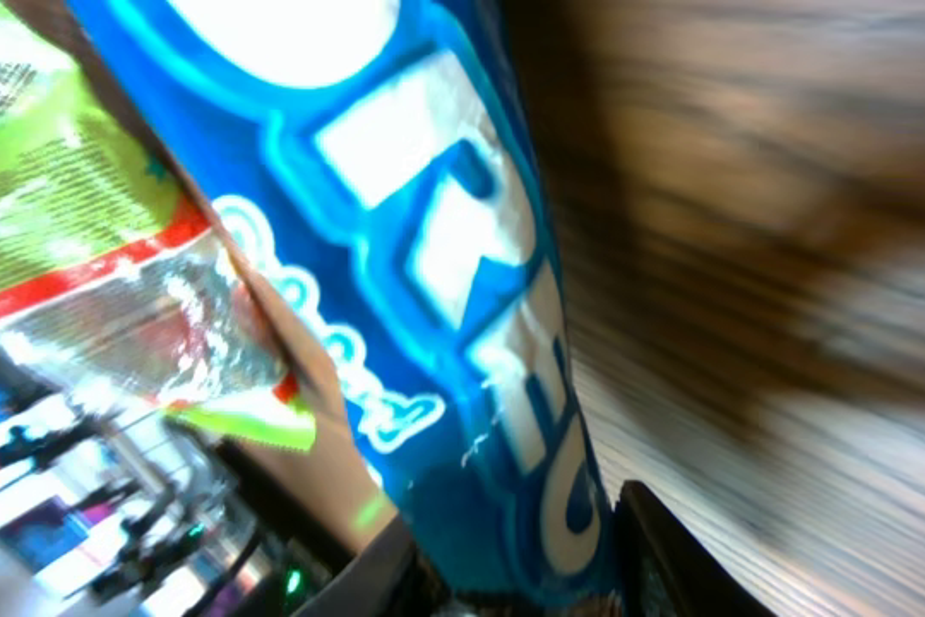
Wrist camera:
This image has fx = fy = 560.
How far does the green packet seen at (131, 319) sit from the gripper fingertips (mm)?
190 millimeters

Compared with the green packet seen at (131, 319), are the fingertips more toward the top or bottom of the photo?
bottom

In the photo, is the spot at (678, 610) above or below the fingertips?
below

